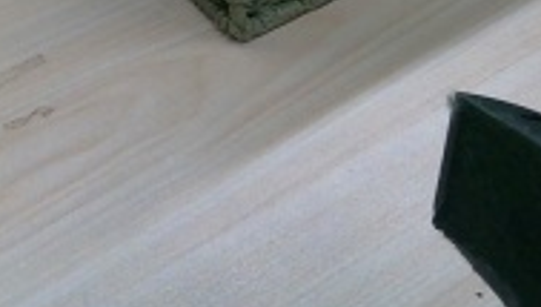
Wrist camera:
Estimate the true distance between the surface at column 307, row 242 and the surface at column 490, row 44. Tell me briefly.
0.102 m
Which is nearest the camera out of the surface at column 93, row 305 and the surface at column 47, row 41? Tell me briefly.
I'd say the surface at column 93, row 305.
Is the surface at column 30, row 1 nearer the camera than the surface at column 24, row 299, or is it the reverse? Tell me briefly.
The surface at column 24, row 299 is closer.
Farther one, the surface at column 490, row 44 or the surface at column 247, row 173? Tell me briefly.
The surface at column 490, row 44 is more distant.
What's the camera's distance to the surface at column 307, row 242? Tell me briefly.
I'd say 0.188 m.
